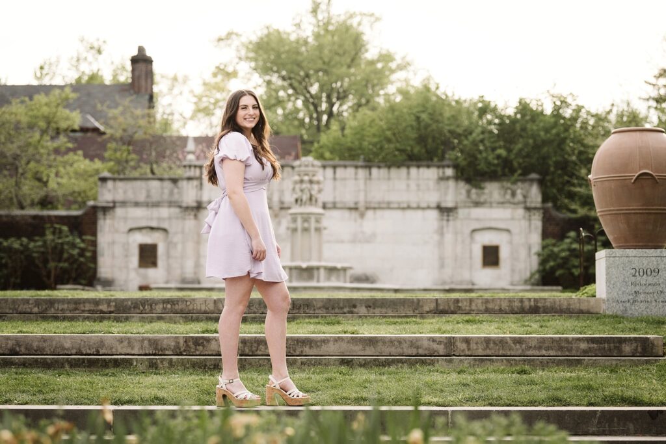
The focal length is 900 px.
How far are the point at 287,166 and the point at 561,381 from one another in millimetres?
23696

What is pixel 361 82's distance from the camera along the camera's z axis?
162ft

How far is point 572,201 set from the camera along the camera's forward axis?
104ft

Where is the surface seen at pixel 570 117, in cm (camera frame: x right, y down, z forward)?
(866, -382, 3294)

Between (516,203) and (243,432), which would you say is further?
(516,203)

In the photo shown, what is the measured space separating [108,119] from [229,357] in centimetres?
4240

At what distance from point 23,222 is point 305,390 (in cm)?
2573

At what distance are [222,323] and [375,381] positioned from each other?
5.97ft

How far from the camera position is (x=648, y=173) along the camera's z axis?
1176 cm

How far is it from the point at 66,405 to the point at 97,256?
83.0ft

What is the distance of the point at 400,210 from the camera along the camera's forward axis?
102 ft

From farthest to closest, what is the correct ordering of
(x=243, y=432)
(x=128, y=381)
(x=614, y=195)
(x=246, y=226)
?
(x=614, y=195) > (x=128, y=381) > (x=246, y=226) > (x=243, y=432)

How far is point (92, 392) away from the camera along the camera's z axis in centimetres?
746

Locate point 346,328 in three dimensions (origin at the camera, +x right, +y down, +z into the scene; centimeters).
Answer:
(16, 121, 1027)

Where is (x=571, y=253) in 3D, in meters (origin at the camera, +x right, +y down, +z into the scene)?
(7.75, 1.02, 29.39)

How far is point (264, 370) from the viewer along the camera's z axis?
8625 millimetres

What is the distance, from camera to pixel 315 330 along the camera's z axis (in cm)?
1023

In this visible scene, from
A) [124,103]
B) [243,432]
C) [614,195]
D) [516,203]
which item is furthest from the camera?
[124,103]

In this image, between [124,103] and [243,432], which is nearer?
[243,432]

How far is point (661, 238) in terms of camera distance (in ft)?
39.3

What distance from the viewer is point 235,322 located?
671 centimetres

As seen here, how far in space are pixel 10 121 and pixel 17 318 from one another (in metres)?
23.3

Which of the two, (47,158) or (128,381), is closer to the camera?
(128,381)
